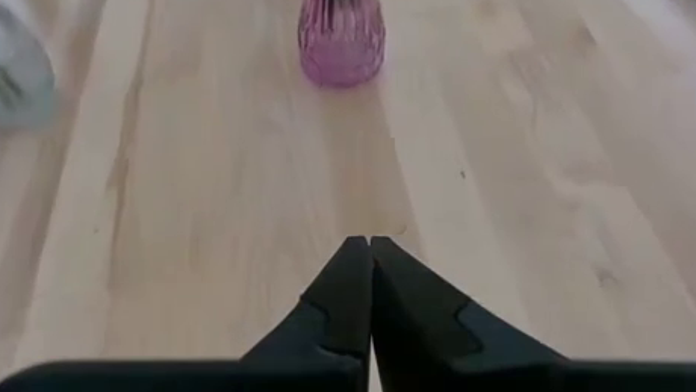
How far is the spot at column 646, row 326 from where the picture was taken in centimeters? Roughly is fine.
About 28 cm
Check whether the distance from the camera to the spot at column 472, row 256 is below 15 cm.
Nope
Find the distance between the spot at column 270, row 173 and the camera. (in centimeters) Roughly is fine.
About 33 cm
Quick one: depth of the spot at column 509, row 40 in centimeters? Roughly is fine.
About 41 cm
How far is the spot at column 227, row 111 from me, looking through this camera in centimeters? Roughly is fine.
About 37 cm
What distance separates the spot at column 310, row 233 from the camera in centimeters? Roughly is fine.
About 31 cm
